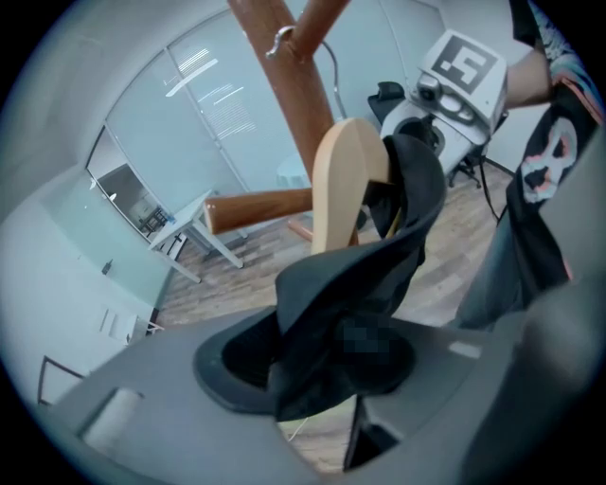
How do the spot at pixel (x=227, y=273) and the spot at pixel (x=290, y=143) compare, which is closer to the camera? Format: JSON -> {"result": "spot at pixel (x=290, y=143)"}
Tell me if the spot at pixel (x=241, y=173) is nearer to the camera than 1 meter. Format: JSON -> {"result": false}
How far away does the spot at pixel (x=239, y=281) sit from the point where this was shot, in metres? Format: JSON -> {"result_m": 1.38}
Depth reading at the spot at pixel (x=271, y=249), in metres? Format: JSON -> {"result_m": 1.54}
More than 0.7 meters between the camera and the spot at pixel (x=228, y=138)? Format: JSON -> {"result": true}
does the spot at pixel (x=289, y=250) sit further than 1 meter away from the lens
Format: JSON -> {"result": true}
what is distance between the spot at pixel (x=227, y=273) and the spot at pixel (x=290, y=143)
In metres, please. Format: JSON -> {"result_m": 1.58}
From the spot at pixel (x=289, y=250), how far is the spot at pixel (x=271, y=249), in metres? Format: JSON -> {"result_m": 0.23}
